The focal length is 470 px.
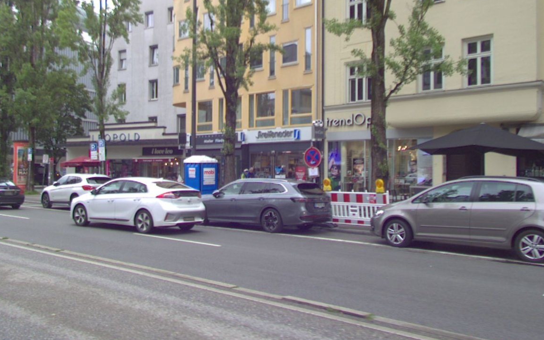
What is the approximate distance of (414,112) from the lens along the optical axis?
21.5m

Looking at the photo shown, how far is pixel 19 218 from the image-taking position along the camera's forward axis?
1581 cm

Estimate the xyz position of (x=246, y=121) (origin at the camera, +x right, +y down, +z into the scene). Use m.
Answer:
(-1.58, -2.86, 28.52)

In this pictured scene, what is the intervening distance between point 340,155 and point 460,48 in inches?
293

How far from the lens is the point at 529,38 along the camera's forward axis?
745 inches

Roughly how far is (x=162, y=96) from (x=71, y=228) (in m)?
30.6

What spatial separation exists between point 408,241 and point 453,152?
840 cm

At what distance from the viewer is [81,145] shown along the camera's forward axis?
42.1m

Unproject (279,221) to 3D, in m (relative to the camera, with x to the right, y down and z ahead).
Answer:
(0.16, 1.34, 12.78)

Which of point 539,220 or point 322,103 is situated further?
point 322,103

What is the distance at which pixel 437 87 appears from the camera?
21.3 meters

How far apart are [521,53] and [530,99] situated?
1.80 metres

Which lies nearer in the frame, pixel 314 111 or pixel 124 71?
pixel 314 111

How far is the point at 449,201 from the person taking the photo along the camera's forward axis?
10314 mm

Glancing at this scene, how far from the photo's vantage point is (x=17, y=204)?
63.1 feet

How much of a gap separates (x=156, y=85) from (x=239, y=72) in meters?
28.5

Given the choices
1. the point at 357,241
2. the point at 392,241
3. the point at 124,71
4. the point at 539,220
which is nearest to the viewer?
the point at 539,220

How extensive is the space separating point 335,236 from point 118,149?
106ft

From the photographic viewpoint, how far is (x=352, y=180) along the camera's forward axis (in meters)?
24.8

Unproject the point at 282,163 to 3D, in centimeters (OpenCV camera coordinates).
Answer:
(63, -39, 3065)

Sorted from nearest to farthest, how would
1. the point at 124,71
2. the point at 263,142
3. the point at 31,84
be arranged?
the point at 263,142 < the point at 31,84 < the point at 124,71

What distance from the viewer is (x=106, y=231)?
12.5 metres

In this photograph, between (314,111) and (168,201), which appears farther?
(314,111)
